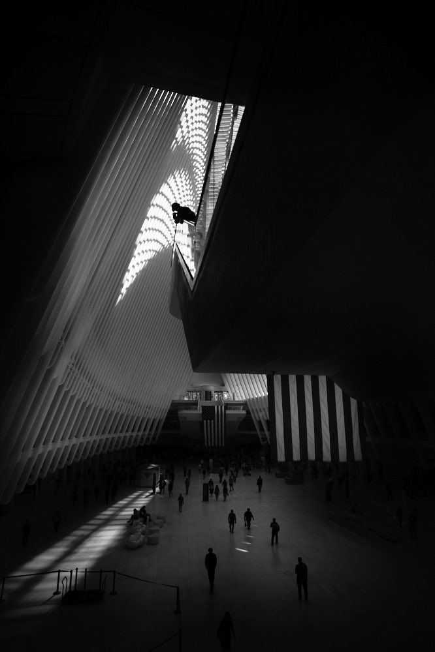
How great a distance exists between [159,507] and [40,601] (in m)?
10.0

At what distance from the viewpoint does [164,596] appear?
859cm

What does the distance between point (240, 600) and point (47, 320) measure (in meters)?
7.53

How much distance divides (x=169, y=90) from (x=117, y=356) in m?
16.1

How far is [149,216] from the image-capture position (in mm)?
17594

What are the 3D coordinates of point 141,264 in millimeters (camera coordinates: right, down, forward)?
(-3913, -3174, 20141)

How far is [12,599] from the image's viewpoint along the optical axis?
8.73 m

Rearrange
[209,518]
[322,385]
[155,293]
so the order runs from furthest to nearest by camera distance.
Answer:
[155,293], [209,518], [322,385]

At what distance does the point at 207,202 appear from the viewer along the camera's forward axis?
8.73 meters

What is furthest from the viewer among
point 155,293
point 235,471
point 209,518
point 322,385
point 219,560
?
point 235,471

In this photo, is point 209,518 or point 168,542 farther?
point 209,518

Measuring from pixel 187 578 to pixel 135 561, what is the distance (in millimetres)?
2214

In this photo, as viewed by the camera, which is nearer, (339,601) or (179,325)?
(339,601)

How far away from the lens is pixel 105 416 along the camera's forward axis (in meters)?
23.2

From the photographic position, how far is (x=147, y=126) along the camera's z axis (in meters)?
10.5

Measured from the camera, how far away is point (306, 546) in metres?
12.0

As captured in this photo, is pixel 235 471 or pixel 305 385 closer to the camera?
pixel 305 385

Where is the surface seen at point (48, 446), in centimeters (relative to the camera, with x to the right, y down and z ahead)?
(-629, 451, 1459)

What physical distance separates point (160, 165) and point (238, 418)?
3408 centimetres

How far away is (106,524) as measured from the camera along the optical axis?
1554cm

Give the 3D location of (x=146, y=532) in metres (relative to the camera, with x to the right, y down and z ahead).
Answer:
(-2.38, 6.95, 13.16)

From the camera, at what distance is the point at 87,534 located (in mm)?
14117

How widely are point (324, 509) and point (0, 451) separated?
13.2 meters
